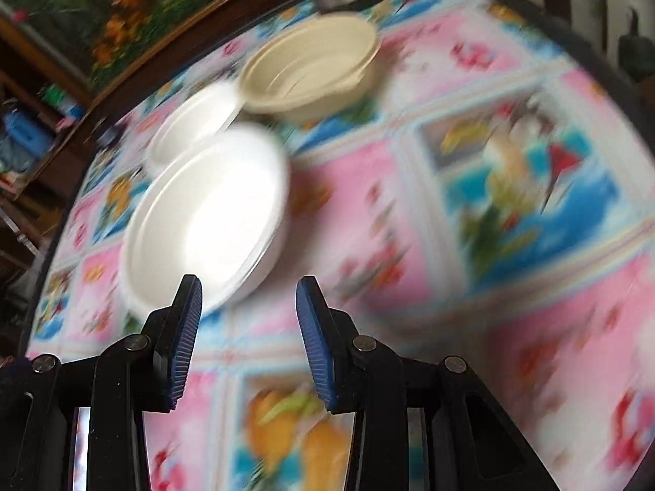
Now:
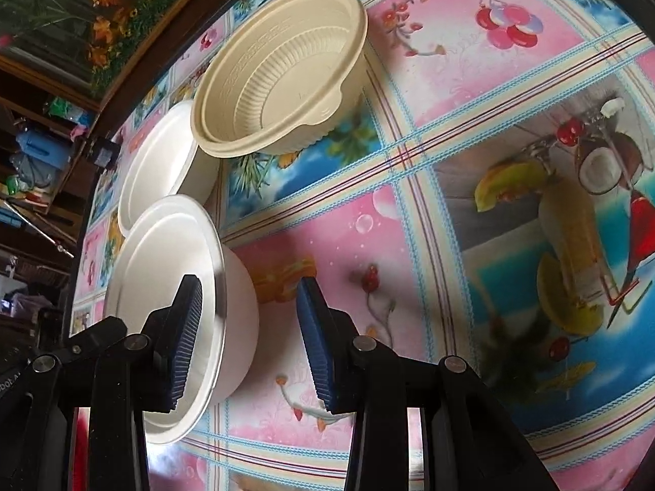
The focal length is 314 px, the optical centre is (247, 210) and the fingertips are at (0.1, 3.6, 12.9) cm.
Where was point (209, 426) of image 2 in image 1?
[221, 333]
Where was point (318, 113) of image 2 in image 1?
[341, 88]
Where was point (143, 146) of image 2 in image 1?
[175, 113]
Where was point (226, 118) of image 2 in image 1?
[264, 89]
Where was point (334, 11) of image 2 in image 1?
[353, 35]
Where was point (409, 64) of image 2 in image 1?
[404, 74]
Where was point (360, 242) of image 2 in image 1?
[363, 172]
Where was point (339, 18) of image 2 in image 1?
[355, 41]
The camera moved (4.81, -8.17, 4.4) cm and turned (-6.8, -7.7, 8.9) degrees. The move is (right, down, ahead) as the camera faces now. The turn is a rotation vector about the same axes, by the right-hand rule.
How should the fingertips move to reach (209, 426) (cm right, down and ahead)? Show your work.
In image 1: (221, 333)
Lens distortion: too large to triangulate
Depth by eye ≈ 17.0 cm
Right of the camera ≈ -2.5 cm
Down from the camera ≈ 14.3 cm
Offset = (right, down, depth) - fingertips = (-2.5, 14.3, 17.0) - (0.1, 3.6, 12.9) = (-2.6, 10.7, 4.1) cm
Between the fingers? no
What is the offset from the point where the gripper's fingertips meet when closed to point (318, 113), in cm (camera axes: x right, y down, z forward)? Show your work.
In image 1: (341, 88)
Lens distortion: too large to triangulate
Depth by eye ≈ 13.5 cm
Right of the camera ≈ 3.2 cm
Down from the camera ≈ -4.4 cm
Offset = (right, down, depth) - fingertips = (3.2, -4.4, 13.5) - (0.1, 3.6, 12.9) = (3.1, -8.0, 0.6) cm
Between the fingers? no
